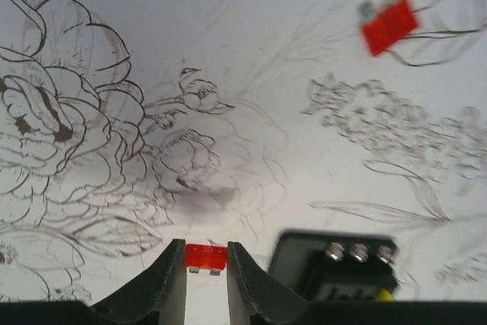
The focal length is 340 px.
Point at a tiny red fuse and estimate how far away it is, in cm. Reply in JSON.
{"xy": [205, 258], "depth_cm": 15.1}
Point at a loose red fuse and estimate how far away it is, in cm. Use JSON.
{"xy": [388, 24], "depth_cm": 12.7}
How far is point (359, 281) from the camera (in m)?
0.181
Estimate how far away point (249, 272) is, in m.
0.103
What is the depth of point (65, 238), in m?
0.171
